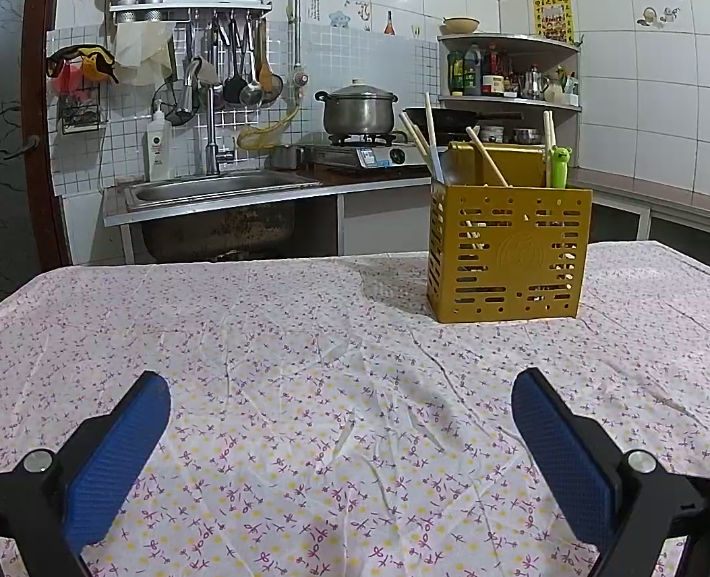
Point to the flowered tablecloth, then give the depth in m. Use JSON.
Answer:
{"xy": [272, 369], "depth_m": 0.313}

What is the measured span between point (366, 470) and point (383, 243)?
1.133 m

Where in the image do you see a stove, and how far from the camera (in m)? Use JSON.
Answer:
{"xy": [370, 157], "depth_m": 1.204}

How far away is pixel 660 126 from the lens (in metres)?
1.435

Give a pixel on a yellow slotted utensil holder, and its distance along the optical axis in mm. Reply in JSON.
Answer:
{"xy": [508, 254], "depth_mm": 367}

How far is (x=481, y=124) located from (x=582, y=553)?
84.77 inches

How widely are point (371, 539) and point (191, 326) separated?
10.33 inches

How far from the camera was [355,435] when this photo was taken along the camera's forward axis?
9.75 inches

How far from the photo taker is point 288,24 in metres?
1.389

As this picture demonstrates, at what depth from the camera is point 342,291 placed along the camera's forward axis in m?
0.453

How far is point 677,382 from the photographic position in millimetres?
262

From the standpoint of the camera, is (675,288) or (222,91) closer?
(675,288)

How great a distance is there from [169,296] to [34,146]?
3.876 feet

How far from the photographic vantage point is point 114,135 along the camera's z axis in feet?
3.958

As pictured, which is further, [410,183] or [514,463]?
[410,183]

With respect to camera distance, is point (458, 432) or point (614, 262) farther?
point (614, 262)

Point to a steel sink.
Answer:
(211,190)

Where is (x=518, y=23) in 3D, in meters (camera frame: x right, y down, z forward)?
(0.956, -1.479, 1.889)

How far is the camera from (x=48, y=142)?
1.077 m

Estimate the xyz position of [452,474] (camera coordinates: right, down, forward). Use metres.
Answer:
(0.056, 0.105, 0.215)

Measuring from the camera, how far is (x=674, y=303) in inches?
15.23
